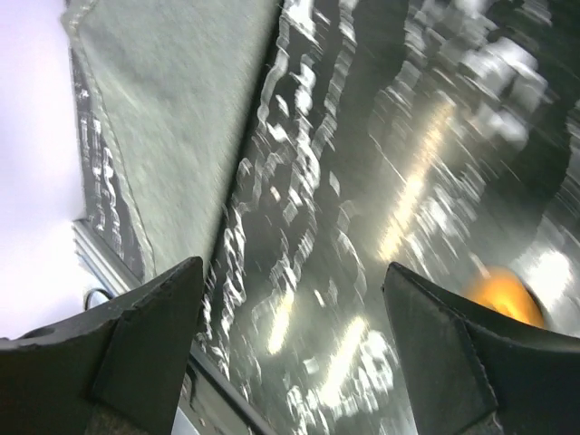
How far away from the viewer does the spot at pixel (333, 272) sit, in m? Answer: 0.266 metres
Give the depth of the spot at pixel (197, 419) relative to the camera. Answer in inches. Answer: 19.8 inches
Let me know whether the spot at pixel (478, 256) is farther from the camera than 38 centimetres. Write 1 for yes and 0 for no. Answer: 0
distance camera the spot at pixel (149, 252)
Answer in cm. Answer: 47.6 centimetres
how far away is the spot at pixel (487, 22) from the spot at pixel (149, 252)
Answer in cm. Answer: 44.4 centimetres
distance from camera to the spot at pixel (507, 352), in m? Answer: 0.062 metres
